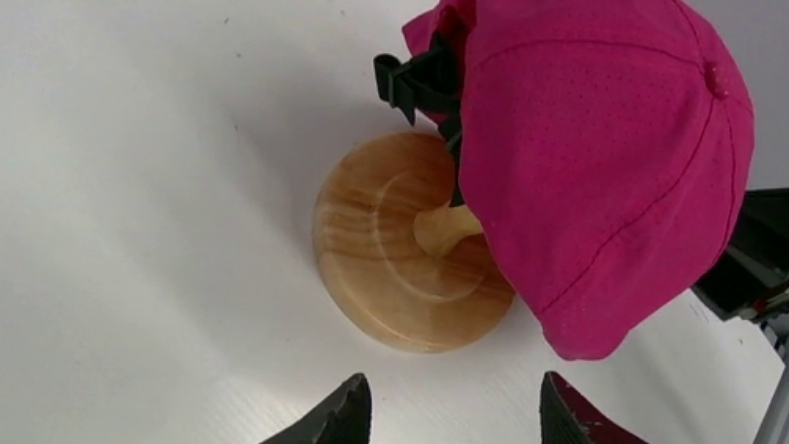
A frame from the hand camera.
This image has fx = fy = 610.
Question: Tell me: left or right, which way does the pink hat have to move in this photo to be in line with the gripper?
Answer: left

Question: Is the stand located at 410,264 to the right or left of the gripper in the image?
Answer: left

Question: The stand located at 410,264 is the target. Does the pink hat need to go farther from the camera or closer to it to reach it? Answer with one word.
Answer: farther

